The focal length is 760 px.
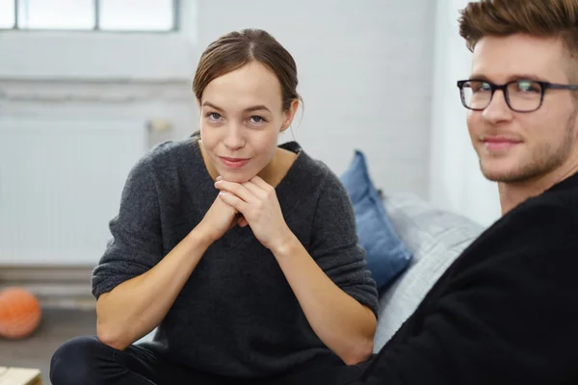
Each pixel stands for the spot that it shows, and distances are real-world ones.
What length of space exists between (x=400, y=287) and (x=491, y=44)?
99 cm

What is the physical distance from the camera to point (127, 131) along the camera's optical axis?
131 inches

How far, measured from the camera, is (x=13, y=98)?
135 inches

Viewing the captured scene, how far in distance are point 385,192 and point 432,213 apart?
116 centimetres

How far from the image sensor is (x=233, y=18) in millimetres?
3283

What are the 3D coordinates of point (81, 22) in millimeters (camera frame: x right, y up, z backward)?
(-976, 799, -3594)

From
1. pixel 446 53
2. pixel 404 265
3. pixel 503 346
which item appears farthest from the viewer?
pixel 446 53

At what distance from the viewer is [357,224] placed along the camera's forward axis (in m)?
2.22

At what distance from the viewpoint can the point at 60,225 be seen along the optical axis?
3377 millimetres

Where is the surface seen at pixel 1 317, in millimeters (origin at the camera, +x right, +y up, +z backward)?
(-1152, -500, -3064)

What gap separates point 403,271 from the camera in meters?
2.03

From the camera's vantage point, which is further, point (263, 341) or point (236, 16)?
point (236, 16)

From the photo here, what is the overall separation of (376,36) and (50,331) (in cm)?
187

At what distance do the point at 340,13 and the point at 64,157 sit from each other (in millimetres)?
1353

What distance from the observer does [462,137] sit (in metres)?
2.65

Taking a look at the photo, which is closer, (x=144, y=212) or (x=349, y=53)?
(x=144, y=212)

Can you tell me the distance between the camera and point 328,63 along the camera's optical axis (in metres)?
3.30

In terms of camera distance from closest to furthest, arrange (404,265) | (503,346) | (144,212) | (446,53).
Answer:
1. (503,346)
2. (144,212)
3. (404,265)
4. (446,53)

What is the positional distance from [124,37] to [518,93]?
2.68 m

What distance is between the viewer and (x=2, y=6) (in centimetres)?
357

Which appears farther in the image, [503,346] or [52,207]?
[52,207]

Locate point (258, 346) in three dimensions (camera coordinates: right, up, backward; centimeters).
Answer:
(-6, -33, -163)

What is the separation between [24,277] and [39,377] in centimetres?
192
